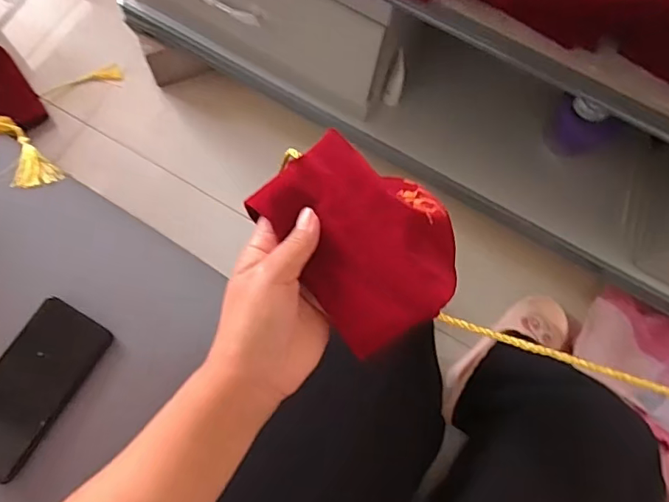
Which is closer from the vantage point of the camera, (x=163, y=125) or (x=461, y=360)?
(x=461, y=360)

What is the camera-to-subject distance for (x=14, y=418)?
0.461m

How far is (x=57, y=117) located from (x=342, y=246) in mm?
902

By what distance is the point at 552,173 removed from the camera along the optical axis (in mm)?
921

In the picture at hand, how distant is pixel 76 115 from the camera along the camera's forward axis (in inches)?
40.05

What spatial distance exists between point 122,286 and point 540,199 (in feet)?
2.423

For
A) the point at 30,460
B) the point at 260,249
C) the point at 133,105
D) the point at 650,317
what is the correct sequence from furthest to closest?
the point at 133,105 → the point at 650,317 → the point at 30,460 → the point at 260,249

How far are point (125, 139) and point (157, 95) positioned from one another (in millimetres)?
114

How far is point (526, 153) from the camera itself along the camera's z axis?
930 millimetres

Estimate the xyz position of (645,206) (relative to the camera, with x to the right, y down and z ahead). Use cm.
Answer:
(49.7, -7.1, 84.6)

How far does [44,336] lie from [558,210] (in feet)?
2.704

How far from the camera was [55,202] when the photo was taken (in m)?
0.519

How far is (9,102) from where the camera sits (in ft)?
2.975

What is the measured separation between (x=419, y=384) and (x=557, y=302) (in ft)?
1.852

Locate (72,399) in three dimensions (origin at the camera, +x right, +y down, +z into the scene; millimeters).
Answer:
(-252, 143, 486)

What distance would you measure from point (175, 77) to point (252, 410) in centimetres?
87.7

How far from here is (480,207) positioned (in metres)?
0.938

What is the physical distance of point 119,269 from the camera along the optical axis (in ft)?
1.654

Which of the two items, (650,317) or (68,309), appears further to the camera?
(650,317)

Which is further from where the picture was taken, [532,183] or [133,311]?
[532,183]

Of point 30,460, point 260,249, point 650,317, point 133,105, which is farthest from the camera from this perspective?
point 133,105

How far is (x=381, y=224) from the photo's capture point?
342 mm

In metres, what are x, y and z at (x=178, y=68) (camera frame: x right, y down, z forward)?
(-0.307, -0.358, 0.999)
